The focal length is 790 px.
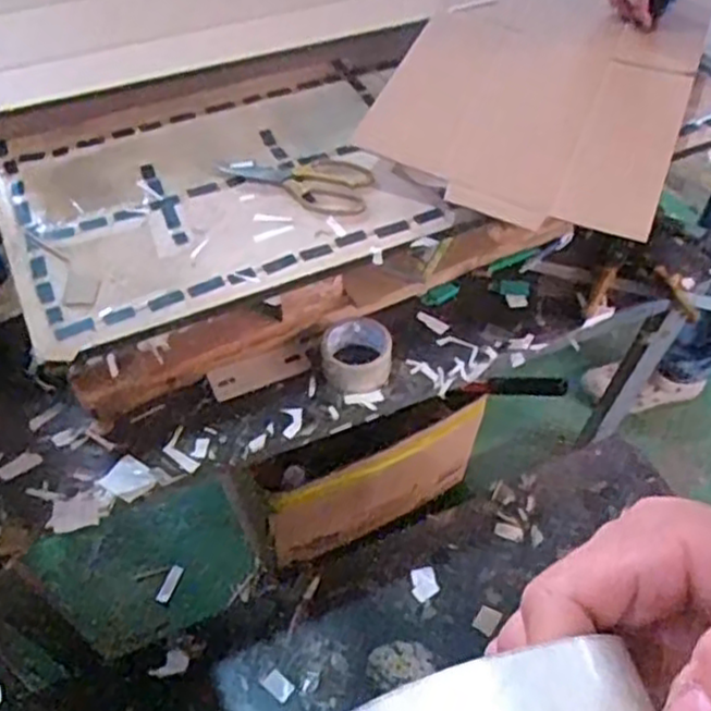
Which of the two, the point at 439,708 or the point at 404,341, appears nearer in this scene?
the point at 439,708

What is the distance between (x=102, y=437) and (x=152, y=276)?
23.5 cm

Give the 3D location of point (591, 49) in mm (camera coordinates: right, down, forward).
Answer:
(329, -426, 1094)

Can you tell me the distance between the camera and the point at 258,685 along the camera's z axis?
1.308 metres

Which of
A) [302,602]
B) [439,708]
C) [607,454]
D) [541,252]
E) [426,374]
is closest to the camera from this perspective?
[439,708]

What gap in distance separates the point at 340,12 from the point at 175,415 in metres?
0.625

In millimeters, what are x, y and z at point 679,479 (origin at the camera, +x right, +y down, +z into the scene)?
(736, 282, 1786)

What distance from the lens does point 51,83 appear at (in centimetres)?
104.3

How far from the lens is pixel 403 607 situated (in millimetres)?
1390

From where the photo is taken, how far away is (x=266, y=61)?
3.648ft

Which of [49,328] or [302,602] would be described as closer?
[49,328]

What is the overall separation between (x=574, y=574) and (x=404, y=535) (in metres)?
1.266

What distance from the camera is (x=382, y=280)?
1087mm

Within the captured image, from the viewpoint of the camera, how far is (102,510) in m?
0.948

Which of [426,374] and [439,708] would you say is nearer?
[439,708]

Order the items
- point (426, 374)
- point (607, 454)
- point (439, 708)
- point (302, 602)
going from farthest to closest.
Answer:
1. point (607, 454)
2. point (302, 602)
3. point (426, 374)
4. point (439, 708)

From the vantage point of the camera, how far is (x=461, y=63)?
1130mm

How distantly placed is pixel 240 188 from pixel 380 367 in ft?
0.979

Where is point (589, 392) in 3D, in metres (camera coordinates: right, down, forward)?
(0.540, 0.085, 1.814)

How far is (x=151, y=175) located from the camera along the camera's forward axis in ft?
3.324

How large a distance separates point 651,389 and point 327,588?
0.879 meters

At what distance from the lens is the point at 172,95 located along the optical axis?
1.094 meters

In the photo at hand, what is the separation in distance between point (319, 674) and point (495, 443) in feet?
2.159
